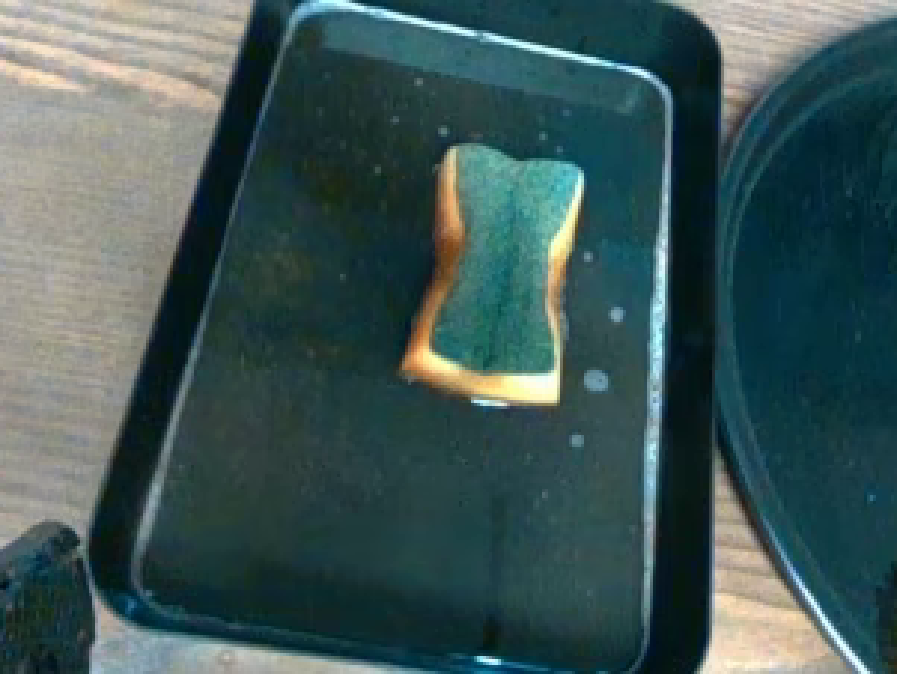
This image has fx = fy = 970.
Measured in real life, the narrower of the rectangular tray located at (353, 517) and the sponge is the sponge.
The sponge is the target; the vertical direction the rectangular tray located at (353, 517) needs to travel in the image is up.
